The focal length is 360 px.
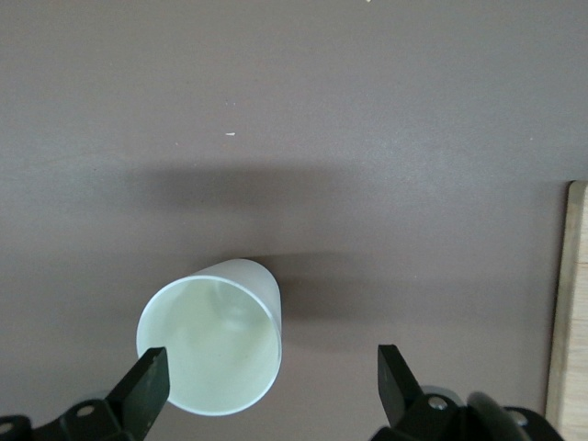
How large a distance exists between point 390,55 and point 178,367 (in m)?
0.238

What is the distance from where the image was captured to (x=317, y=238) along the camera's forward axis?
0.826ft

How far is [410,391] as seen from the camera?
4.45 inches

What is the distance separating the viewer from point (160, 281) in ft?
0.867

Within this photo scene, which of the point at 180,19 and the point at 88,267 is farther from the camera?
the point at 88,267

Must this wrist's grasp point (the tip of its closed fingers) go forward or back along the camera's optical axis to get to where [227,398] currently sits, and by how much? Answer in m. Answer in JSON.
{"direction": "forward", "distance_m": 0.034}

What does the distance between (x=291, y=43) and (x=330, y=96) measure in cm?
4.3

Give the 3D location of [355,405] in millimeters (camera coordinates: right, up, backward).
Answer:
(44, -138, -265)

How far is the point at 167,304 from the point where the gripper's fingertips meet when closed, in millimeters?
77

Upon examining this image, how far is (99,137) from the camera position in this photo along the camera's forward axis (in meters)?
0.254

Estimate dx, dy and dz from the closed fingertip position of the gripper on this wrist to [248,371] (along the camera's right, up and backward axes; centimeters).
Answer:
(-1.8, -3.1, -5.1)

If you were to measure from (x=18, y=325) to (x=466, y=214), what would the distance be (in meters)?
0.347

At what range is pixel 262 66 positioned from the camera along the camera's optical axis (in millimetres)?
240

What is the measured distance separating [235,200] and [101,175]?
0.330 ft

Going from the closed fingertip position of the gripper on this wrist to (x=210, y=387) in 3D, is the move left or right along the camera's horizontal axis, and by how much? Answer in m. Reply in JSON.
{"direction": "left", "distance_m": 0.039}

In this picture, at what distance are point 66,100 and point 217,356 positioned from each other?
209mm

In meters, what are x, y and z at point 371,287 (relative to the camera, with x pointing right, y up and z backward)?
(0.054, -0.046, -0.253)

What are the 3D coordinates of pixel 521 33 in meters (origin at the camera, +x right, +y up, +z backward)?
(0.145, 0.121, -0.226)

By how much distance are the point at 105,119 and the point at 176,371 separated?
0.180 m

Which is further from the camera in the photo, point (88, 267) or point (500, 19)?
point (88, 267)

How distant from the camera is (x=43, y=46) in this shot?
249 millimetres

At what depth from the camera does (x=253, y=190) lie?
0.823 feet

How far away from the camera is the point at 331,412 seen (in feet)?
0.876

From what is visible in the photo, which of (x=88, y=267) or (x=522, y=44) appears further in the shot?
(x=88, y=267)

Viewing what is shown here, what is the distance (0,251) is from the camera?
0.885ft
